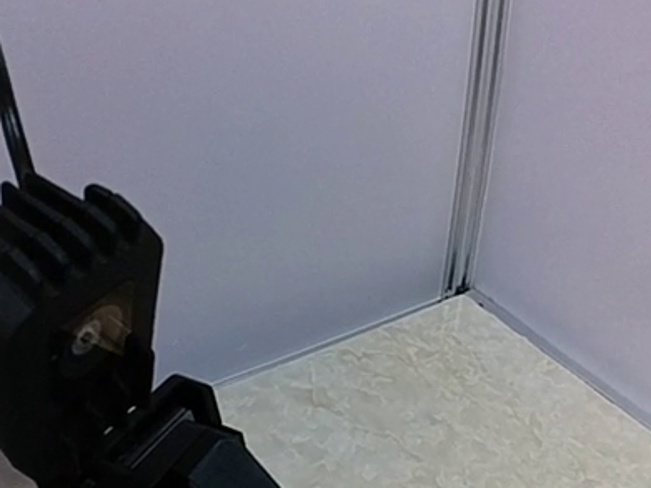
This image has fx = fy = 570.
### Answer this for the image: the point at (125, 372) closer to the camera than the point at (322, 199)? Return a boolean.
True

### Find the distance between the point at (333, 144) and the camera. A rough figure will do.
Around 0.64 m

### Distance of the point at (125, 372) relative to the point at (39, 252)? A rough figure will do.
Around 0.04 m

### Depth to the point at (498, 192), please. A rough figure will do.
Around 0.75 m

### The point at (553, 477) is how far from the camera? A rough figure will do.
Around 0.51 m

### depth of the point at (516, 239)
A rough figure will do.
Around 0.73 m

### What distance separates the point at (39, 252) from the camera? A rough figure will do.
Around 0.08 m

### how far is it the point at (322, 199) to the point at (498, 192)
A rough figure will do.
Around 0.25 m

